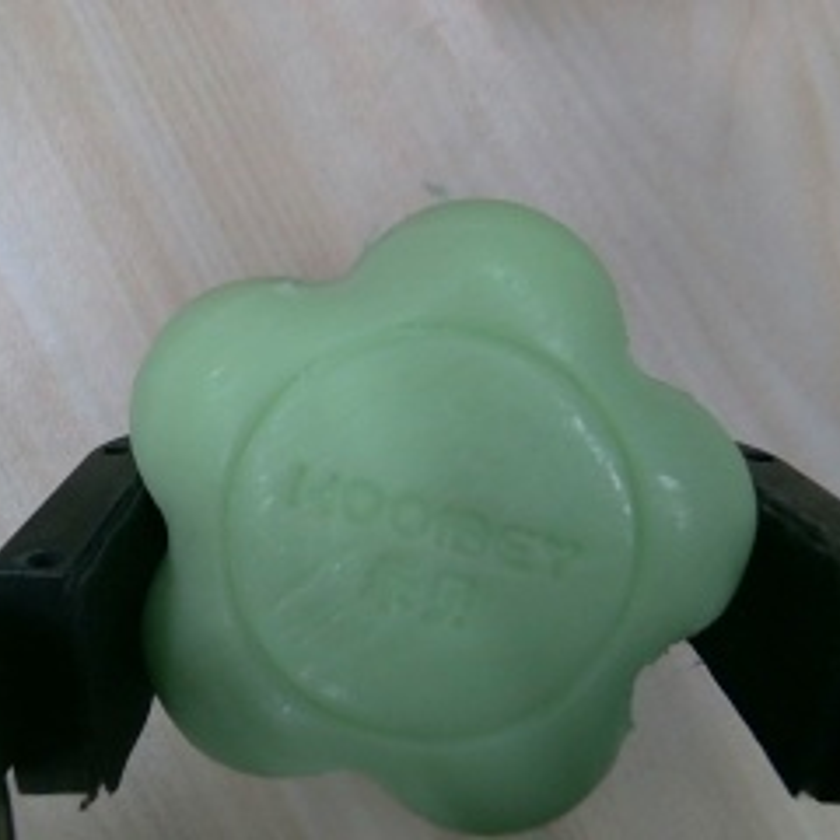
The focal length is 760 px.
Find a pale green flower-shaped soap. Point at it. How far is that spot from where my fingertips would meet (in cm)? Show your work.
Where the fingertips would meet: at (408, 478), depth ≈ 11.2 cm
Pale green flower-shaped soap: at (456, 502), depth ≈ 6.8 cm
Ahead = object depth - fingertip depth = 6.8 - 11.2 = -4.4 cm
Right of the fingertips ≈ 0.1 cm
Down from the fingertips ≈ -0.1 cm
Total distance = √(ahead² + right² + down²) = √((-4.4)² + 0.1² + (-0.1)²) = 4.4 cm
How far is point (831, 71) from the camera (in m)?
0.143
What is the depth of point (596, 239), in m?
0.142
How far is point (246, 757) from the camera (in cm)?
7.5
